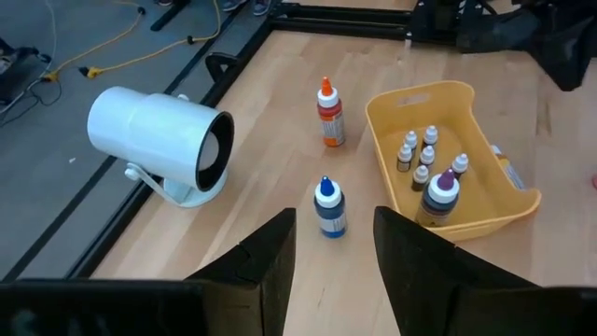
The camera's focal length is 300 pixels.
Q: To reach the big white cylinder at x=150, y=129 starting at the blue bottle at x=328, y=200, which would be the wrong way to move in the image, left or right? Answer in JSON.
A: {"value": "right"}
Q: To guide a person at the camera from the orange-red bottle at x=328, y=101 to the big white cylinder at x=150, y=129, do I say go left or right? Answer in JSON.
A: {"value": "left"}
